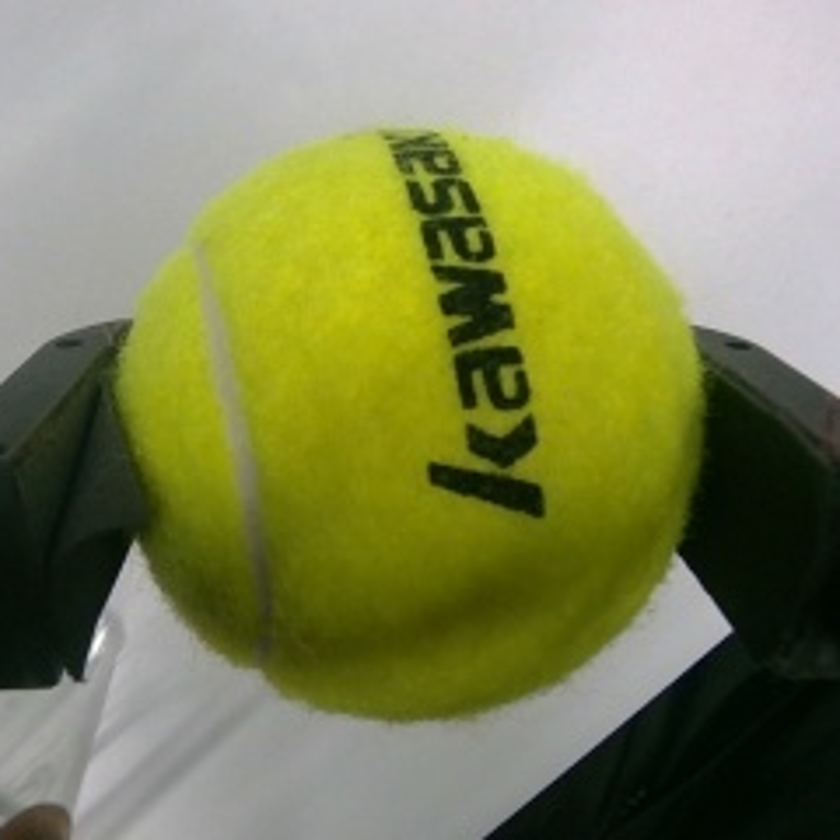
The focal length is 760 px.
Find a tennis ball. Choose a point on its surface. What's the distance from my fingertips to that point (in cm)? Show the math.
Where the fingertips would meet: pixel (394, 387), depth ≈ 10.8 cm
Tennis ball: pixel (407, 372), depth ≈ 6.8 cm
Forward = object depth - fingertip depth = 6.8 - 10.8 = -4.0 cm
Right of the fingertips ≈ 0.0 cm
Down from the fingertips ≈ 0.0 cm
Straight-line distance = sqrt(forward^2 + right^2 + down^2) = sqrt((-4.0)^2 + 0.0^2 + 0.0^2) = 4.0 cm
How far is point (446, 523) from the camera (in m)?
0.069
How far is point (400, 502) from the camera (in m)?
0.069
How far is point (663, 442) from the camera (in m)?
0.076
